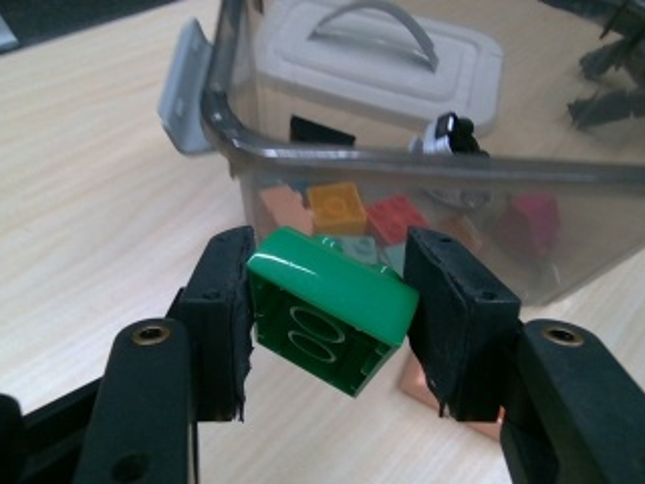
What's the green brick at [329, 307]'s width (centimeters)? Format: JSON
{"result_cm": 3.3}

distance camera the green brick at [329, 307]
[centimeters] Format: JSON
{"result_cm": 8.6}

